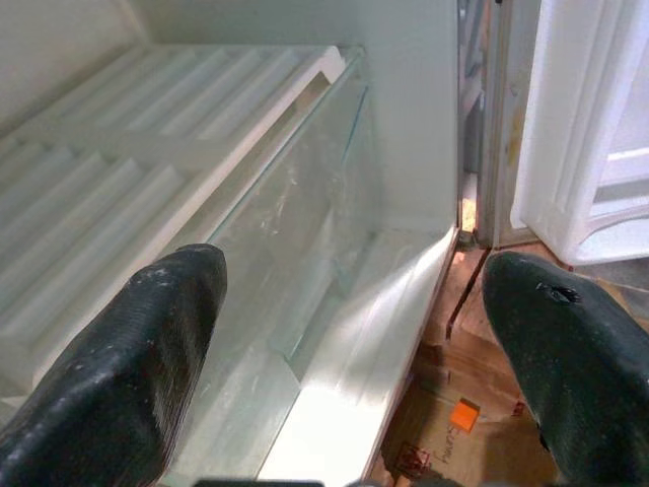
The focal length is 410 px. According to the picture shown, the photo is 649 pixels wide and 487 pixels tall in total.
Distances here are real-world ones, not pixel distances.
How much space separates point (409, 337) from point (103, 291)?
0.980ft

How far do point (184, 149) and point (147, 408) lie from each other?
0.216m

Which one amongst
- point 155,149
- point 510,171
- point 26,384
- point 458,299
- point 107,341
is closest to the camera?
point 107,341

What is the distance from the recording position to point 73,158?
0.271m

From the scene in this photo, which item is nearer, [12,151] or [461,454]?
[12,151]

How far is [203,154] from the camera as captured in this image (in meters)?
0.245

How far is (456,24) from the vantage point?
0.320m

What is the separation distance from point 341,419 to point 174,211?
0.251 metres

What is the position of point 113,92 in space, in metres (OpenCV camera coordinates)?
(-0.169, -0.122, 0.325)

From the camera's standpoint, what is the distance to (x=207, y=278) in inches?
3.46

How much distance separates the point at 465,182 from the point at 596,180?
13.9 cm

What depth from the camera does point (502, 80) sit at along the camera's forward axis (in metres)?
0.341

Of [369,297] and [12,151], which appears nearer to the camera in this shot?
[12,151]

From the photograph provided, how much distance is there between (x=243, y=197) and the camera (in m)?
0.259

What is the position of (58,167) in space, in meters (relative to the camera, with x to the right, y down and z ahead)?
(-0.175, -0.051, 0.267)

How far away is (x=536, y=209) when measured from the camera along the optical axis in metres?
0.407

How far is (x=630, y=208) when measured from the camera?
1.124ft

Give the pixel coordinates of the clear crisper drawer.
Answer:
(303,254)
